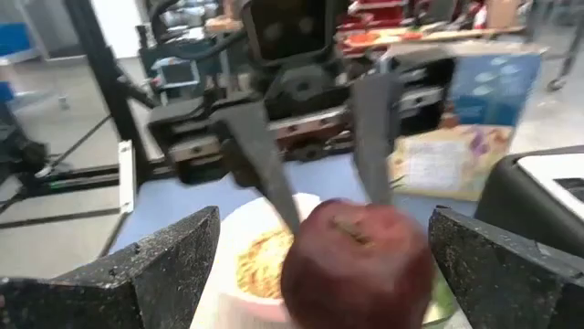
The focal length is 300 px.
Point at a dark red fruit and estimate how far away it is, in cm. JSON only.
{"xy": [358, 270], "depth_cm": 9.3}
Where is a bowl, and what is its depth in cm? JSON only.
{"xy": [254, 218], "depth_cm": 43.3}
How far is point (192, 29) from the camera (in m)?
2.303
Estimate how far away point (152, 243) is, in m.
0.073
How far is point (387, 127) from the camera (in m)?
0.146
